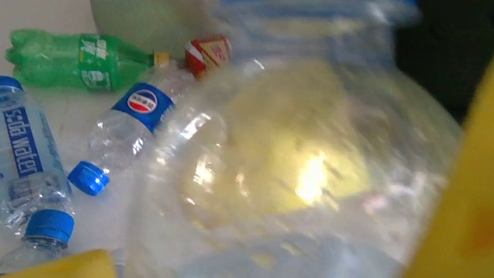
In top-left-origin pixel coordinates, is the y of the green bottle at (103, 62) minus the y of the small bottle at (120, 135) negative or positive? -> negative
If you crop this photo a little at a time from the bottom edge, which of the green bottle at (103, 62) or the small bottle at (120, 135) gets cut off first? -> the small bottle
